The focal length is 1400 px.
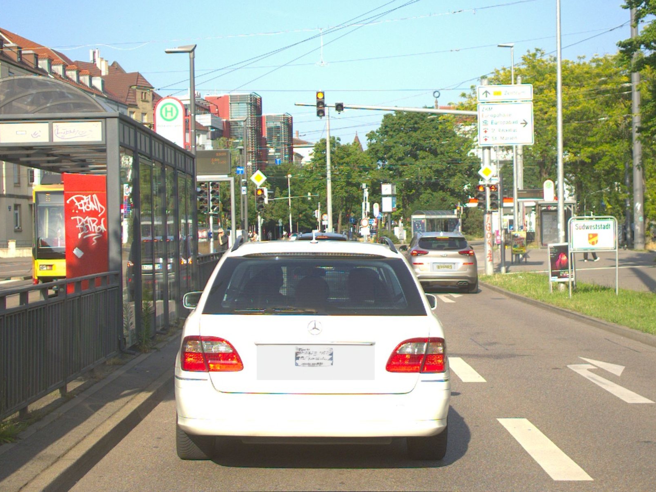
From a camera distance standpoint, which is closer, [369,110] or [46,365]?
[46,365]

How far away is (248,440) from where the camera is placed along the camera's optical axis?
8.18 metres

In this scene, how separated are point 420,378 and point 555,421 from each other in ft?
12.7

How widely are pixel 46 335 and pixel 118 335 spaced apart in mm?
3467

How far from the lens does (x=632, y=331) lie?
21780 millimetres

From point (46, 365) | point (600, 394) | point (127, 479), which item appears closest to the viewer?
point (127, 479)

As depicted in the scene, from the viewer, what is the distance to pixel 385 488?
8.57 meters

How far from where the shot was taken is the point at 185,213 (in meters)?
20.0

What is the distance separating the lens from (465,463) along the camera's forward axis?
9.44m

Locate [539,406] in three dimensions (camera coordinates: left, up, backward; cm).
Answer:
(-191, -144, -1268)

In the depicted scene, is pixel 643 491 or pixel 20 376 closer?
pixel 643 491

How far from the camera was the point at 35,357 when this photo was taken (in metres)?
10.2

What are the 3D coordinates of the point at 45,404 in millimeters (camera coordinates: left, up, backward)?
(2107, -1179, -10501)

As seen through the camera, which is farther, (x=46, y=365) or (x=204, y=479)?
(x=46, y=365)

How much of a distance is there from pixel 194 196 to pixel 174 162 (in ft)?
7.77

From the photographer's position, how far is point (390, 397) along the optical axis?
8.19 metres

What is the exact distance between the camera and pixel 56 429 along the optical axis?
10075mm

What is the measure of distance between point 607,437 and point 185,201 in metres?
10.4

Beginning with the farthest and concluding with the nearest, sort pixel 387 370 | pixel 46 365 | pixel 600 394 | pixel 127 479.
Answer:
pixel 600 394 → pixel 46 365 → pixel 127 479 → pixel 387 370

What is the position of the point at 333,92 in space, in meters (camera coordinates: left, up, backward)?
(-0.17, 4.90, -44.99)

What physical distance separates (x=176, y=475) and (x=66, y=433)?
1167mm

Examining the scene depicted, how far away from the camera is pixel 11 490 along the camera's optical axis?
7.68 meters

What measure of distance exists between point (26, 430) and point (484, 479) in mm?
3175
